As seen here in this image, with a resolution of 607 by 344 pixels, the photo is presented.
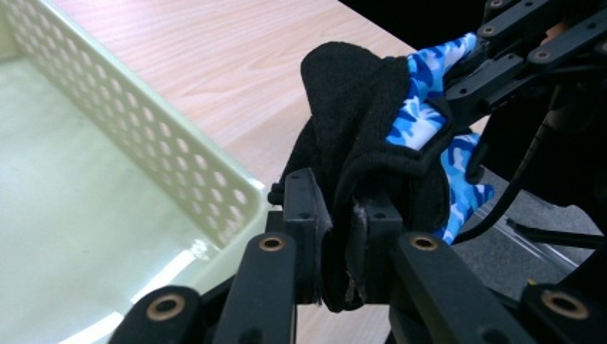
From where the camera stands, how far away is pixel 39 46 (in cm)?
23.0

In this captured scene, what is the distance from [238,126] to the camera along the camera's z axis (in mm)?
291

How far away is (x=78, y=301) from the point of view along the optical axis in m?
0.172

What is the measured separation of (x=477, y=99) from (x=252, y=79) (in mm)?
253

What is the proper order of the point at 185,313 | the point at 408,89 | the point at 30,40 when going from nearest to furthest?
the point at 185,313, the point at 408,89, the point at 30,40

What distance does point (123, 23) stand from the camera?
33.7 cm

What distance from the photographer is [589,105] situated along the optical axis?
18.4 centimetres

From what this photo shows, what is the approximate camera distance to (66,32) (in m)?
0.191

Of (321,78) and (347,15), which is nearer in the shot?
(321,78)

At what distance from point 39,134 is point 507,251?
143.7cm

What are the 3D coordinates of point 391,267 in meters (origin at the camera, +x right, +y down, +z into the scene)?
(0.022, 0.023, 0.076)

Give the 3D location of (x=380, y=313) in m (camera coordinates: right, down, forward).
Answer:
(0.056, 0.101, 0.220)

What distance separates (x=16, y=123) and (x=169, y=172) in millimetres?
130

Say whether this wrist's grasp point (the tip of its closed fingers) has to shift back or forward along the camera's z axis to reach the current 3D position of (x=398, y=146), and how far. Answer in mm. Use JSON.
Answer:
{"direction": "back", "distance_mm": 27}

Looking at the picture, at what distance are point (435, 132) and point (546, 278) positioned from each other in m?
1.467

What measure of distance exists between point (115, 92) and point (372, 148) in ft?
0.585

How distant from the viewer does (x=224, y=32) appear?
1.258 ft

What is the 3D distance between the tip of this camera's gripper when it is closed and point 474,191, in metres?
0.072

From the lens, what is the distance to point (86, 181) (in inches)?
8.44

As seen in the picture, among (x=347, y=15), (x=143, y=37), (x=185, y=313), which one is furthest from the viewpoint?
(x=347, y=15)

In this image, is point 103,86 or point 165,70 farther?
point 165,70

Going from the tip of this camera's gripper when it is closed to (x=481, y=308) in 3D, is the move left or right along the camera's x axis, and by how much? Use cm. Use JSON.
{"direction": "right", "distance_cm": 1.9}

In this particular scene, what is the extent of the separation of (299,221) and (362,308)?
0.562 ft

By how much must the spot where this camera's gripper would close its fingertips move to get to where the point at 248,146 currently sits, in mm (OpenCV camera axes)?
(-59, -29, 167)

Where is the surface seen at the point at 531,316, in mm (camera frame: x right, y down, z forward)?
(40, 25, 53)

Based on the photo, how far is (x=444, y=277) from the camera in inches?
2.27

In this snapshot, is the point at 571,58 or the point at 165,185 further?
the point at 165,185
